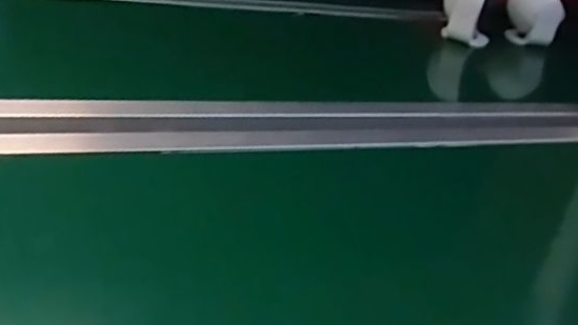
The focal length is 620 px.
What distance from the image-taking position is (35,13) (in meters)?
2.25

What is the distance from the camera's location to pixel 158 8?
2.08 m

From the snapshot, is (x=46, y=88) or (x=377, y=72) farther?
(x=46, y=88)

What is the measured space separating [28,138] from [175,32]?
1477 mm

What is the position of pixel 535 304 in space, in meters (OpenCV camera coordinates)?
(0.632, 0.365, 1.552)

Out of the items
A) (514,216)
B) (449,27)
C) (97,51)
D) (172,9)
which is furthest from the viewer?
(97,51)

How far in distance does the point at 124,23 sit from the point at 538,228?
1513mm

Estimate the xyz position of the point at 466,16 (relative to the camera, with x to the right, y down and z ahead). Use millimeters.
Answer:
(358, -295, 1220)

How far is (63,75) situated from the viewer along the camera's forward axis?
7.793 feet

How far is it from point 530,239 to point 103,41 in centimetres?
159.0

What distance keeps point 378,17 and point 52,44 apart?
136.2 centimetres

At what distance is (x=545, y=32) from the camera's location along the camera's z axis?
132.1 cm

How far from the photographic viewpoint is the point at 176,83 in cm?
219.2

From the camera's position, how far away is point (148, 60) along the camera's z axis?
221.0 centimetres

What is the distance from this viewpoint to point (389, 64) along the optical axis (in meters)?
1.52

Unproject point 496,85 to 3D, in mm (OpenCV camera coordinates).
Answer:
(479, -178, 1398)

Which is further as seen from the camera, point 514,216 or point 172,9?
point 172,9

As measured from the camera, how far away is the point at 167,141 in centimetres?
76.0

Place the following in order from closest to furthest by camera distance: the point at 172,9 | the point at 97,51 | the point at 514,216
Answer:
the point at 514,216 < the point at 172,9 < the point at 97,51

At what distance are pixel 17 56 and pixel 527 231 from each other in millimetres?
1914

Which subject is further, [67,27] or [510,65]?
[67,27]

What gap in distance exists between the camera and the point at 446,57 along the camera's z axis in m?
1.23

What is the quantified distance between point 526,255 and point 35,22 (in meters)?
1.85
